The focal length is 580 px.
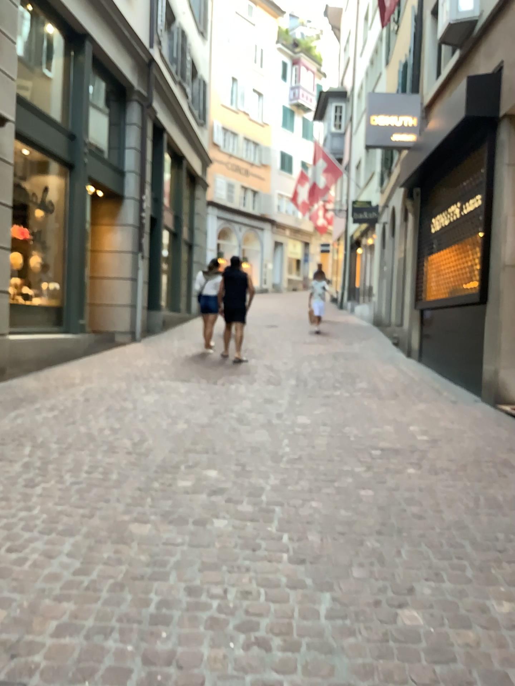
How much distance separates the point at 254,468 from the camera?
3.83 metres

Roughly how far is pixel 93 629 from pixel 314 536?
1.17 m

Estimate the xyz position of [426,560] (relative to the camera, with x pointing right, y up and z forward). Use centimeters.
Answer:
(77, -102, 262)

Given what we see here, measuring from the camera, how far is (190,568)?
2508 millimetres

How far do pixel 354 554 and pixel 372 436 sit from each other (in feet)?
6.56

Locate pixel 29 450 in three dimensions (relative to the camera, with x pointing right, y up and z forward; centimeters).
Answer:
(-159, -81, 406)

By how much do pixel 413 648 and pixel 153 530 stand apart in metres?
1.37

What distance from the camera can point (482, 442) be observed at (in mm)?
4500

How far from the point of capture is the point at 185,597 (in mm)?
2279

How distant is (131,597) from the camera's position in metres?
2.27

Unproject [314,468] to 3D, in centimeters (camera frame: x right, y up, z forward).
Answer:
(38, -89, 385)

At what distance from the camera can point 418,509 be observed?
3.20 meters

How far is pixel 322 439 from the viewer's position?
4.51 m

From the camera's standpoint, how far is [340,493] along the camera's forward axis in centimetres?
343

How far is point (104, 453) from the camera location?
4.06 metres

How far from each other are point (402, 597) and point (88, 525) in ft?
5.10
